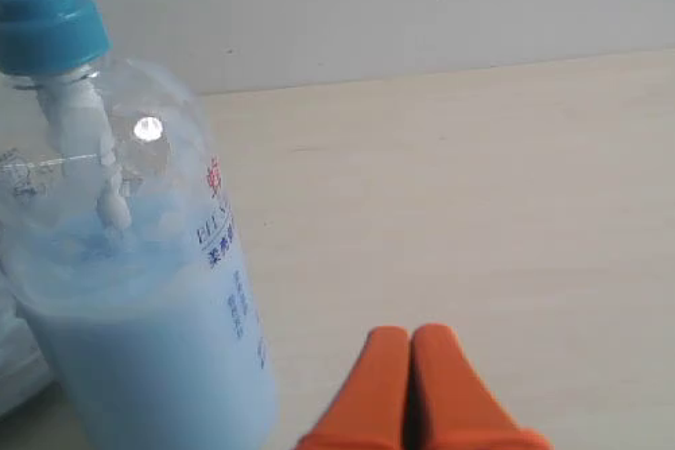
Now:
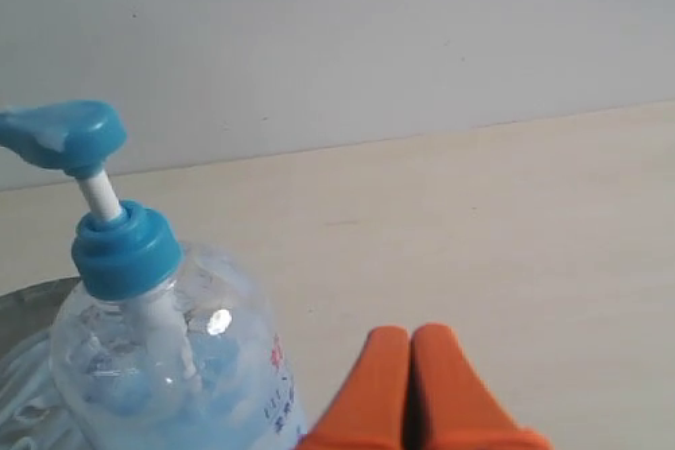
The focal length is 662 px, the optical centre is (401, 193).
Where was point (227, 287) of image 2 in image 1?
[159, 88]
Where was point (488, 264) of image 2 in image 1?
[455, 186]
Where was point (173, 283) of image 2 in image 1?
[96, 73]
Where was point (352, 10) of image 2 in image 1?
out of view
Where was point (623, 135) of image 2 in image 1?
[597, 79]
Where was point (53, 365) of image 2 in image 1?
out of view
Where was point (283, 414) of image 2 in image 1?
[219, 247]
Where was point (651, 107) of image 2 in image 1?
[626, 57]
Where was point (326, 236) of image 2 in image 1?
[288, 161]
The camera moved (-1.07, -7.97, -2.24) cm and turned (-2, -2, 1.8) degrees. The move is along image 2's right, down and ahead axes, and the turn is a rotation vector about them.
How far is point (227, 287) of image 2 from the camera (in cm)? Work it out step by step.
Match in image 1: (159, 88)
Lens distortion: small
Corrected for the turn = (159, 88) rotated by (2, 2, -1.8) degrees = (180, 73)
Disparity in y = 73 - 287 = -214 px
Pixels from centre = 73 - 193 = -120 px
Depth = (focal length · move down - pixels from centre · move ahead) / disparity = (662 · (-7.97) - (-120) · (-2.24)) / (-214) = (-5276.14 - 268.8) / (-214) = -5544.94 / (-214) = 25.9 cm
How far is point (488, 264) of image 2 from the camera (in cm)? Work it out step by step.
Match in image 1: (455, 186)
Lens distortion: small
Corrected for the turn = (455, 186) rotated by (2, 2, -1.8) degrees = (478, 161)
Disparity in y = 161 - 264 = -103 px
Pixels from centre = 161 - 193 = -32 px
Depth = (focal length · move down - pixels from centre · move ahead) / disparity = (662 · (-7.97) - (-32) · (-2.24)) / (-103) = (-5276.14 - 71.68) / (-103) = -5347.82 / (-103) = 51.9 cm
